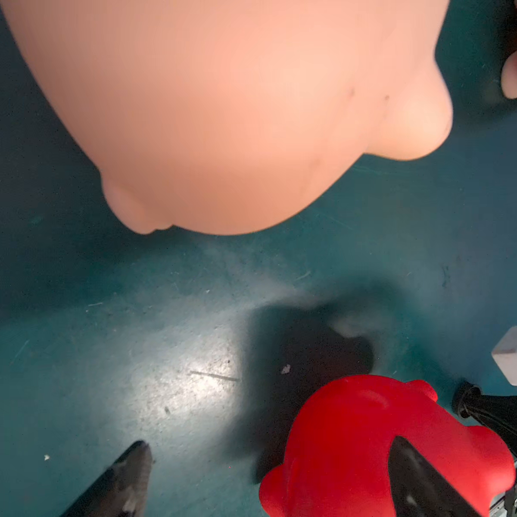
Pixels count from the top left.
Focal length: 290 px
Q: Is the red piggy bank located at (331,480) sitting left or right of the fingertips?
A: Easy: right.
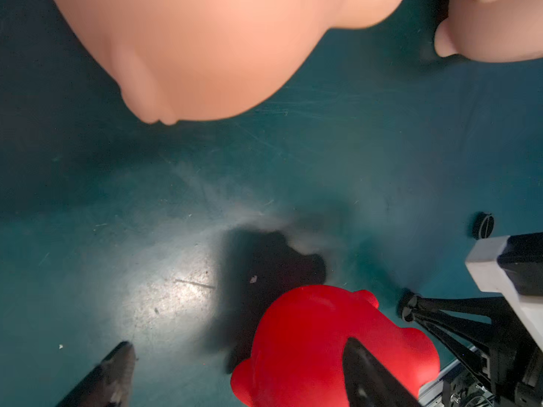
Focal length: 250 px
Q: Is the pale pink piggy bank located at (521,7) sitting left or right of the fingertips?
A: Easy: right.
